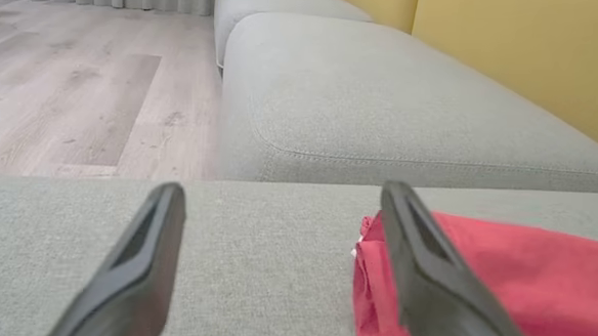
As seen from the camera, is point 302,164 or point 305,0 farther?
point 305,0

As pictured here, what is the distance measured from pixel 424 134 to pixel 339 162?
0.13 meters

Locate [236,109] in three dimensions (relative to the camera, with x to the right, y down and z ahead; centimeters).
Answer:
(-10.4, -9.8, 82.1)

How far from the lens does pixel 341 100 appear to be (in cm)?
71.9

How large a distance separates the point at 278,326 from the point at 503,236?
0.12m

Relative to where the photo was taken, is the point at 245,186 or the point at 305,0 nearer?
the point at 245,186

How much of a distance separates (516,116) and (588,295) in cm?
59.0

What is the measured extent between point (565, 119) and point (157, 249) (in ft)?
3.26

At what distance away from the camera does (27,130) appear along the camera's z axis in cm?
134.8

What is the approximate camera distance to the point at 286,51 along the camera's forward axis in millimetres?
977

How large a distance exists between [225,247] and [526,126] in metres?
0.57

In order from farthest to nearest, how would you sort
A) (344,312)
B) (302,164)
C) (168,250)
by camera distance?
(302,164)
(344,312)
(168,250)

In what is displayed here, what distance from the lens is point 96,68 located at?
2.00 m

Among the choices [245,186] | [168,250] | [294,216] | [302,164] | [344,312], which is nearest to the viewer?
[168,250]

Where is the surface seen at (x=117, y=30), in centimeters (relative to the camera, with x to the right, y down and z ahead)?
(-101.7, -77.3, 273.3)

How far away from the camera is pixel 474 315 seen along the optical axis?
0.246ft

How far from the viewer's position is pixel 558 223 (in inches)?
16.18

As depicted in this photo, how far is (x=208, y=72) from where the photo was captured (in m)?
2.15

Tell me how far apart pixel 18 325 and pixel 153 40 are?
255.5 cm

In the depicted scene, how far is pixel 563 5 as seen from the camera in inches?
37.68

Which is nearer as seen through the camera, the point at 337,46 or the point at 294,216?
the point at 294,216

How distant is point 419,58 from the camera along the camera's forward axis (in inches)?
41.87

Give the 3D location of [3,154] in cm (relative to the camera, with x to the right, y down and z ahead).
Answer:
(-73.5, -3.5, 120.5)
